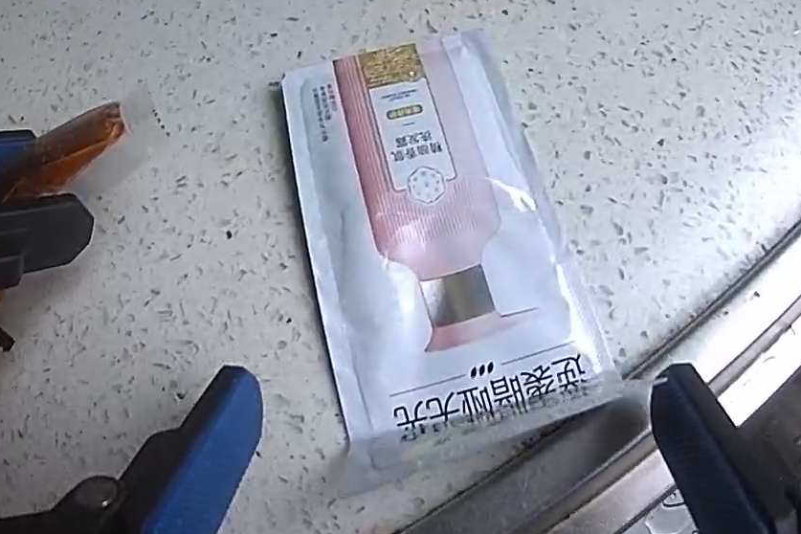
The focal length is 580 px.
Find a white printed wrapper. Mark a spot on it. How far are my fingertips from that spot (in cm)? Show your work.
Where the fingertips would meet: pixel (461, 375), depth ≈ 12.9 cm
White printed wrapper: pixel (456, 312), depth ≈ 14.2 cm
Forward = object depth - fingertip depth = 14.2 - 12.9 = 1.3 cm
Right of the fingertips ≈ -0.1 cm
Down from the fingertips ≈ -1.3 cm
Total distance = sqrt(forward^2 + right^2 + down^2) = sqrt(1.3^2 + (-0.1)^2 + (-1.3)^2) = 1.8 cm
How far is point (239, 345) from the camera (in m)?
0.141
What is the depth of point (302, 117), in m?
0.162
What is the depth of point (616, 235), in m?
0.153
